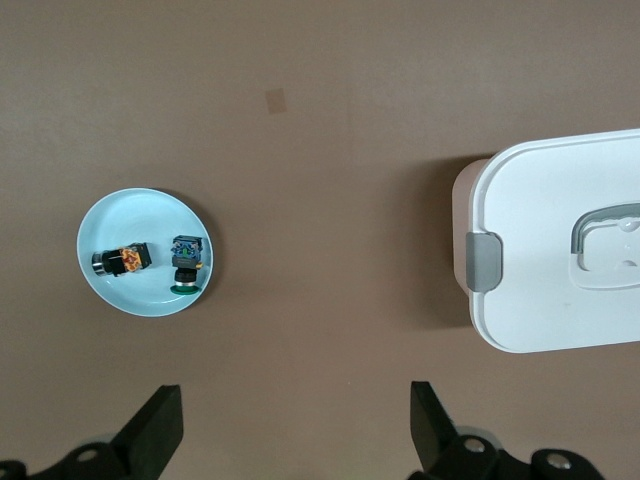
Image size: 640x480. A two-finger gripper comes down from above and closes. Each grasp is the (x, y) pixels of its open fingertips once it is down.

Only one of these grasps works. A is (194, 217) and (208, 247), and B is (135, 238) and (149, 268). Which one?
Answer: B

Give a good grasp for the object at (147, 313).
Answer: [[131, 234], [157, 268]]

